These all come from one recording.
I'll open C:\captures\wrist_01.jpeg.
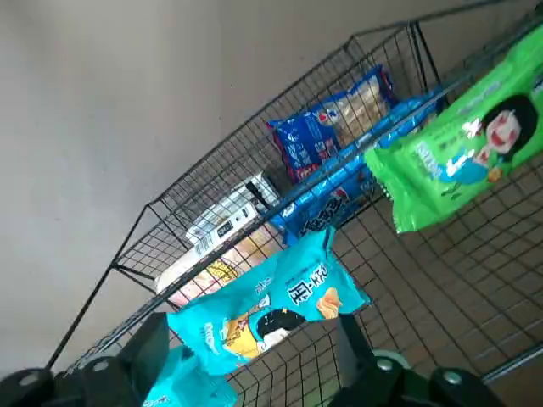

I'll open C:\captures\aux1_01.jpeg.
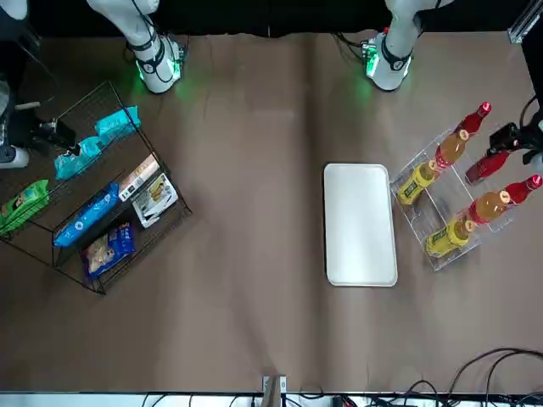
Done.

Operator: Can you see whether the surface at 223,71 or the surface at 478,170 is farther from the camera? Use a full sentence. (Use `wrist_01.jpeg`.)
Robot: Looking at the surface at 223,71 and the surface at 478,170, the one further back is the surface at 223,71.
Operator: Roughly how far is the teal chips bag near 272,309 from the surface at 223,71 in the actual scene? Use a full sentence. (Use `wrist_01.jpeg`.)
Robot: The distance of the teal chips bag near 272,309 from the surface at 223,71 is about 451 mm.
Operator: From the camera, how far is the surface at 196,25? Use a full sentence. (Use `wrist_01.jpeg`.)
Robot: The surface at 196,25 lies at roughly 515 mm from the camera.
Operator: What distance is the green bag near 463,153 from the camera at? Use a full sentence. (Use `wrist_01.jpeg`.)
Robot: The green bag near 463,153 is at a depth of 161 mm.
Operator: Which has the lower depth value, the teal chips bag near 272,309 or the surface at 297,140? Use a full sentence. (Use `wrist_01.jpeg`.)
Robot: Checking the teal chips bag near 272,309 against the surface at 297,140, the one with less depth is the teal chips bag near 272,309.
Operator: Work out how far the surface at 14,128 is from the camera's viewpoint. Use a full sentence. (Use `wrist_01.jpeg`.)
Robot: The surface at 14,128 is at a depth of 566 mm.
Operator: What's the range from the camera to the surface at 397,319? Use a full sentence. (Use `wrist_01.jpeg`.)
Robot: The surface at 397,319 sits 593 mm from the camera.
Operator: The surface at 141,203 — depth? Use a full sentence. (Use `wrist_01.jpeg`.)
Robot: From the lens, the surface at 141,203 is about 582 mm away.
